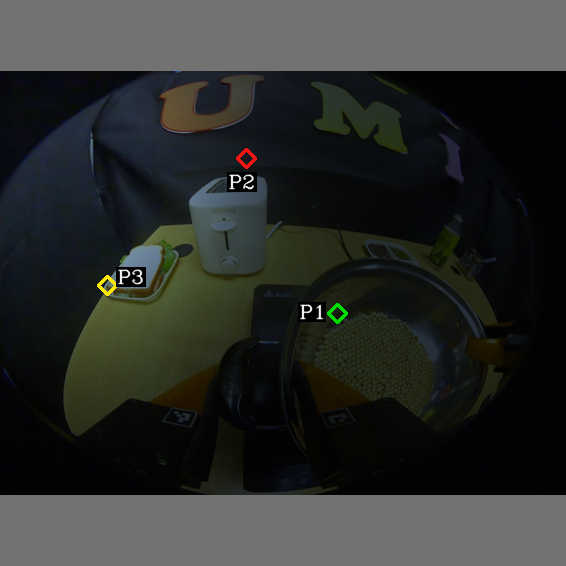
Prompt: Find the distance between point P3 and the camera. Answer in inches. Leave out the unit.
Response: 9.0

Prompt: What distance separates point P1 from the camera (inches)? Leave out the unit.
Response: 8.3

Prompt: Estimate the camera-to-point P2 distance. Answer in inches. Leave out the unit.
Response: 15.2

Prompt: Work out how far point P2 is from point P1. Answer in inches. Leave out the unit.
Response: 18.7

